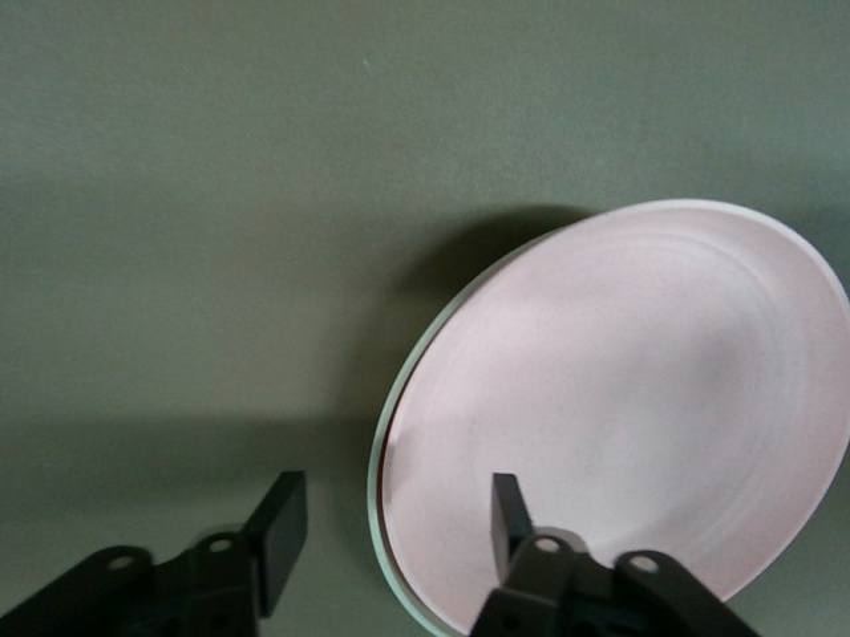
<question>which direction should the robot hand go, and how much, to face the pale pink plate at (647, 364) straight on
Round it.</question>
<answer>4 inches to the right, 2 inches up</answer>
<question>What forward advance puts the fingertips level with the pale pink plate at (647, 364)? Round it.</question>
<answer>2 inches</answer>
